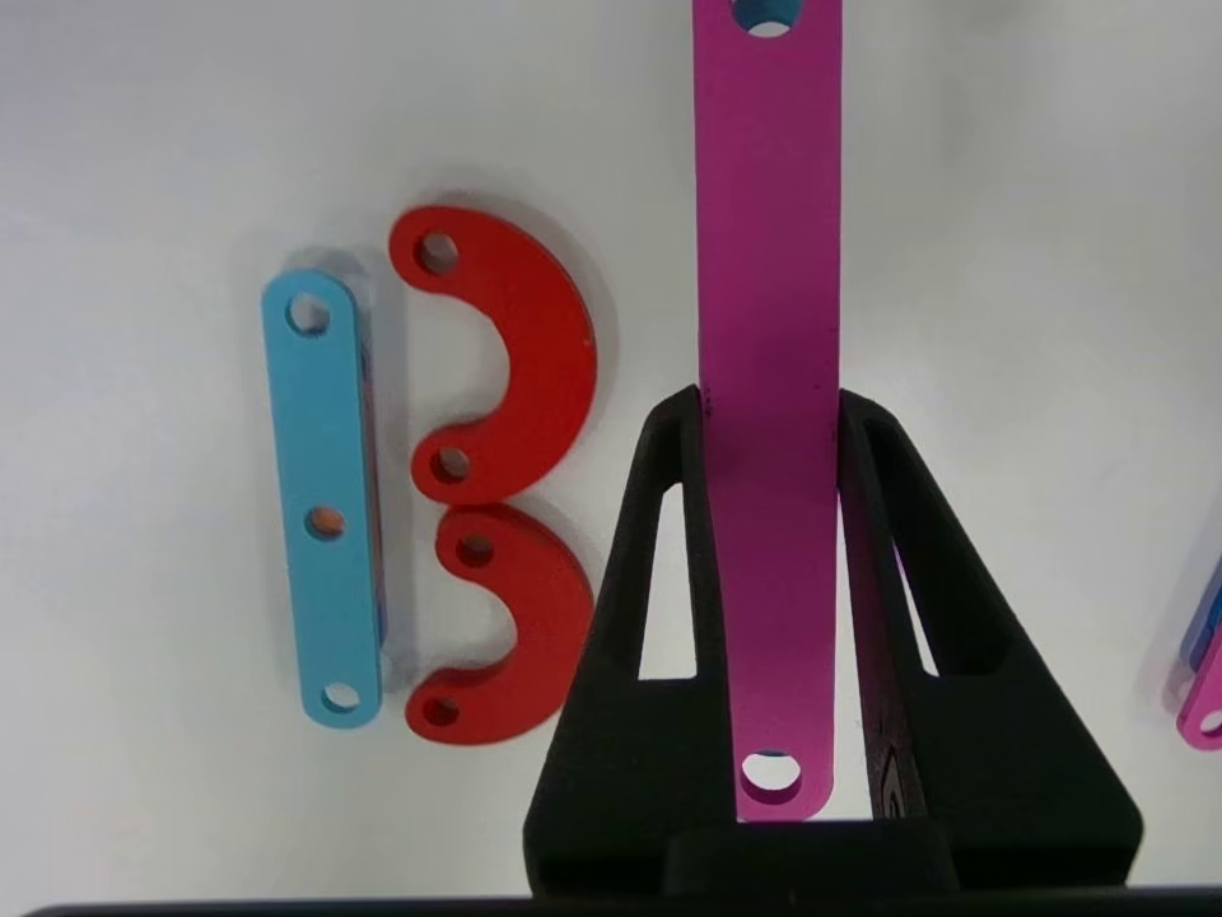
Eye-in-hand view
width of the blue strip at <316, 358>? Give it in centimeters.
2.1 centimeters
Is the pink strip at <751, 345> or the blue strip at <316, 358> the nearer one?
The pink strip
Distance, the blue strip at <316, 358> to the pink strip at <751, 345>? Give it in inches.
4.5 inches
